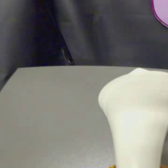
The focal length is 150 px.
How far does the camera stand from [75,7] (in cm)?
41.4

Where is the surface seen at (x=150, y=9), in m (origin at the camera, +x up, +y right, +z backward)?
(0.257, 0.163, -0.366)

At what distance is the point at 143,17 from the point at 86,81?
0.301 metres

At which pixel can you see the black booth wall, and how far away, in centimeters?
(100, 11), 41.3 centimeters

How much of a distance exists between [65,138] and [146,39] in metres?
0.423

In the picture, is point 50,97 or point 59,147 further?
point 50,97

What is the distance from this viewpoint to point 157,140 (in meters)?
0.123

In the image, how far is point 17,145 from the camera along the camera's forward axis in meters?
0.222

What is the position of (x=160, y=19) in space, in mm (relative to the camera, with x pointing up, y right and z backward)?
(230, 199, -378)

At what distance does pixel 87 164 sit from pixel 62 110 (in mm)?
108

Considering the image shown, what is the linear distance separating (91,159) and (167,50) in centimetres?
45.9

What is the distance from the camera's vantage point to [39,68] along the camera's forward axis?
1.186 feet

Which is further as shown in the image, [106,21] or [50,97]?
[106,21]

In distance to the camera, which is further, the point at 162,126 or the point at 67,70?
the point at 67,70

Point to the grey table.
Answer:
(40, 128)

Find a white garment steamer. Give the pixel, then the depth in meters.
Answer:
(138, 138), 0.126 meters

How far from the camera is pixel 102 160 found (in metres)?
0.161

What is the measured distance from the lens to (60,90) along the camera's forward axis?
28.1cm

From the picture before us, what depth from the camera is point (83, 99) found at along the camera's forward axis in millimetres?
245

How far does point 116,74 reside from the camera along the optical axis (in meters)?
0.260
